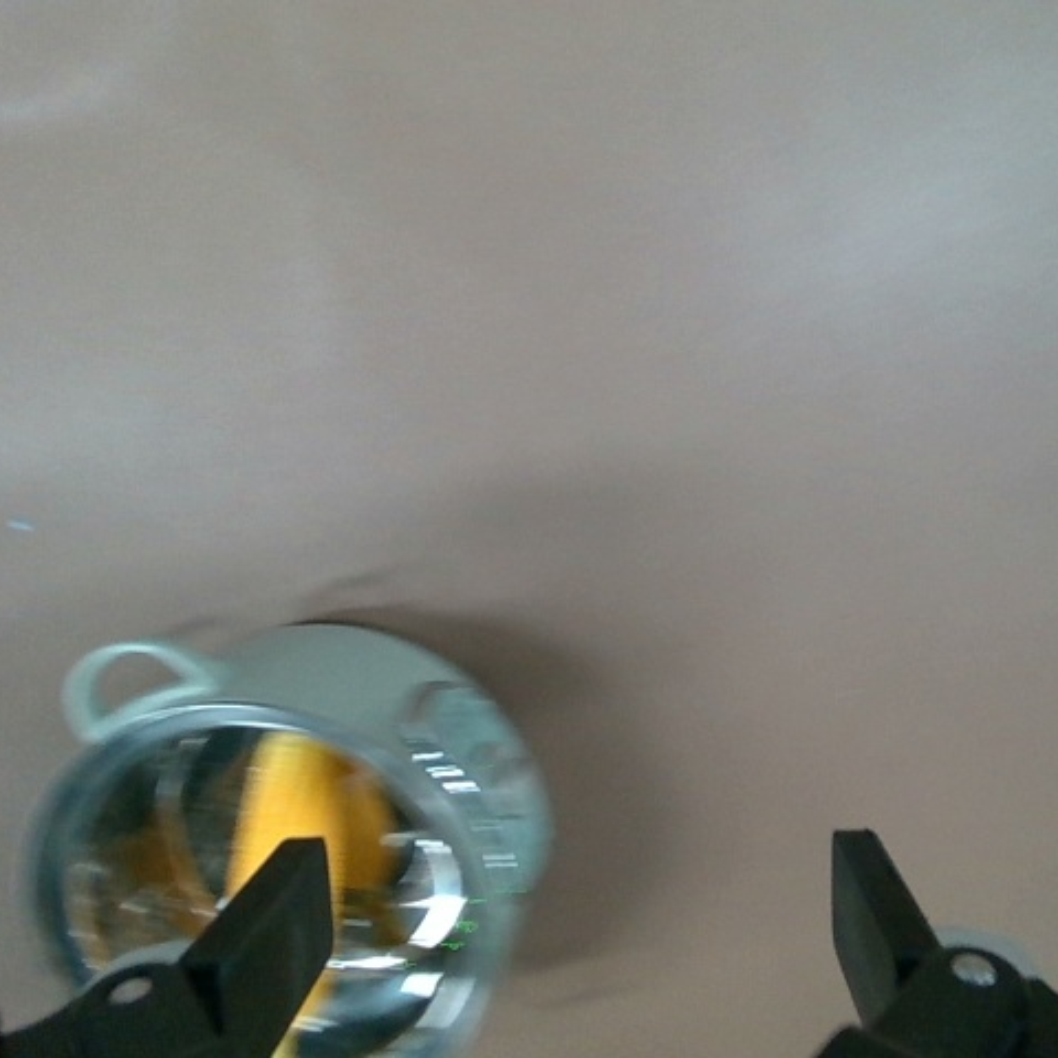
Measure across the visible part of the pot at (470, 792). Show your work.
Actual size ≈ 24.8 cm
Edge pixels: (58, 780), (532, 890)
Size in pixels = √((532 - 58)² + (890 - 780)²) = 487 px
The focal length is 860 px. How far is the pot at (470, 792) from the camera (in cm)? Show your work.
Distance = focal length · actual size / size in pixels = 860 · 24.8 / 487 = 43.8 cm
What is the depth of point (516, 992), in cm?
57.4
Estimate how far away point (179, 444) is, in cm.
50.6
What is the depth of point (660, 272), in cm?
46.8
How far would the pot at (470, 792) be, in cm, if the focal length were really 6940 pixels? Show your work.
Distance = focal length · actual size / size in pixels = 6940 · 24.8 / 487 = 353.4 cm
